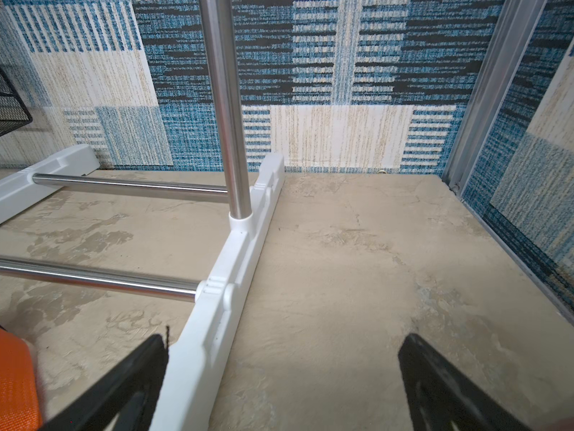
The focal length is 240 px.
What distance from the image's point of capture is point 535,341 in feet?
0.728

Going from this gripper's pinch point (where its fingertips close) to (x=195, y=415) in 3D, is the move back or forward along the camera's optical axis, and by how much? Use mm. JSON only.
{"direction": "forward", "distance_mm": 55}

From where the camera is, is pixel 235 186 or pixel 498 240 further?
pixel 498 240

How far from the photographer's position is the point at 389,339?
222mm

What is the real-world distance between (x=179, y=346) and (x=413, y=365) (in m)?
0.151

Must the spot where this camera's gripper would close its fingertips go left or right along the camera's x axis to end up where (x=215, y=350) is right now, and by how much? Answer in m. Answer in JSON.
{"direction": "left", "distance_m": 0.052}

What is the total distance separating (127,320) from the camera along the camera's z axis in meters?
0.228

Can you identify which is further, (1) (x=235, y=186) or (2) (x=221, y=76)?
(1) (x=235, y=186)

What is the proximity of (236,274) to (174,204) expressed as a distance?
0.218 m

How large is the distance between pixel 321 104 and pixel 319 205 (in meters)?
0.184

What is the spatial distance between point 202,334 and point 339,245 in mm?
195

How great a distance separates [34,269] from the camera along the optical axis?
270 mm

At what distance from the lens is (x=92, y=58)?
423 mm

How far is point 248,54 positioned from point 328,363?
431 millimetres

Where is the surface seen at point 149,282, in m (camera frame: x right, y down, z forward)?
(-0.136, 0.062, 0.237)

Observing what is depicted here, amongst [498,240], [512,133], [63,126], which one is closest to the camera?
[498,240]

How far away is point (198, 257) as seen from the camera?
29.5cm

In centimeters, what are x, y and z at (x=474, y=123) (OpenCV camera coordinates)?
(32.0, -14.6, 41.4)

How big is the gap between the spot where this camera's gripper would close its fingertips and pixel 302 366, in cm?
12.6

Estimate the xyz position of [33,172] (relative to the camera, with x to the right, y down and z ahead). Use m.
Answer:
(-0.407, -0.064, 0.381)

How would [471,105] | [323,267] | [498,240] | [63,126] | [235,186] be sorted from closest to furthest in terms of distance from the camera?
[235,186] → [323,267] → [498,240] → [471,105] → [63,126]

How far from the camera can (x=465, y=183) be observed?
1.509ft

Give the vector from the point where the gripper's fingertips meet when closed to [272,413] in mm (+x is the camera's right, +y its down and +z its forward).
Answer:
(-10, 84, 81)

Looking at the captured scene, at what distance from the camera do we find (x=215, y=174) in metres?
0.479

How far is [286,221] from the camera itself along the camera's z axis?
35.1cm

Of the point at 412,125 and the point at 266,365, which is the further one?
the point at 412,125

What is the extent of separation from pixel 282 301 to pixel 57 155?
480 millimetres
